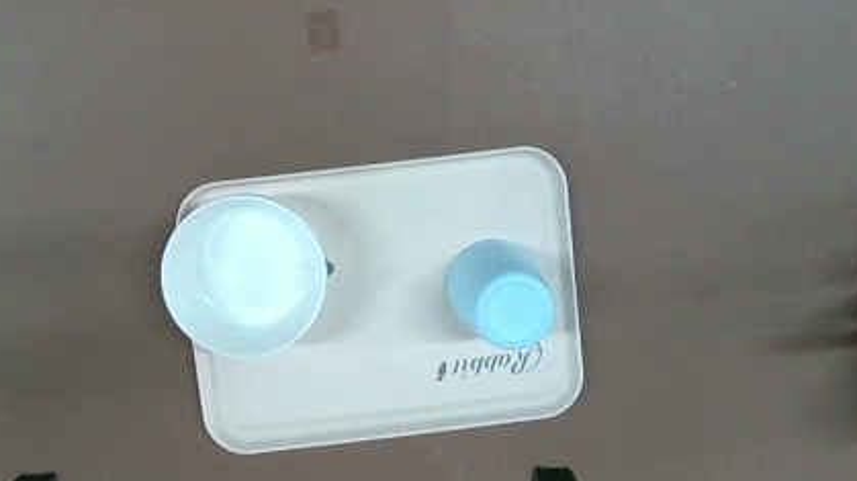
How wide does the white bowl at (242, 273) measure in inches?
4.7 inches
please estimate depth for the cream tray at (365, 414)
Report lengths in inches.
25.2 inches
Length of the straight line joining the light blue cup at (500, 295) and the cream tray at (365, 414) in inches?
6.7 inches
